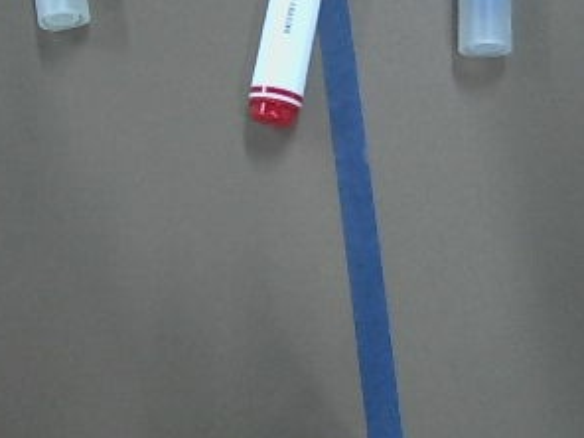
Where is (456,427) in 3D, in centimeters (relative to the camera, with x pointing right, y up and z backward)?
(4.6, -5.8, -25.7)

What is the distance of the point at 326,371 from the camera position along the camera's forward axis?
0.859 feet

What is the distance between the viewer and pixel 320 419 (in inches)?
10.25

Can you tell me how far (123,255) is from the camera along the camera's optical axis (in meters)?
0.271

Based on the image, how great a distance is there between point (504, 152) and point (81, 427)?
145 millimetres

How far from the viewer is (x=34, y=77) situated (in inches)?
11.03

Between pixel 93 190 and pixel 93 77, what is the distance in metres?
0.035

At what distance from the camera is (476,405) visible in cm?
25.7

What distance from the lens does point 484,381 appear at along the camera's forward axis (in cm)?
25.8

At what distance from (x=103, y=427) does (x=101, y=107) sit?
9.4cm

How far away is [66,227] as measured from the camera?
0.273 meters

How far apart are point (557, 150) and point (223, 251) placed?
0.334 feet

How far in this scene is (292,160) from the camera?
0.888 ft

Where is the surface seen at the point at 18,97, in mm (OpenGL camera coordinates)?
(-83, 37, -280)

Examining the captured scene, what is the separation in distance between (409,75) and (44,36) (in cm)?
11.2

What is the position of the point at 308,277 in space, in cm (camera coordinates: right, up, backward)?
(0.5, -1.7, -26.6)

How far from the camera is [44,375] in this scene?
26.8 cm
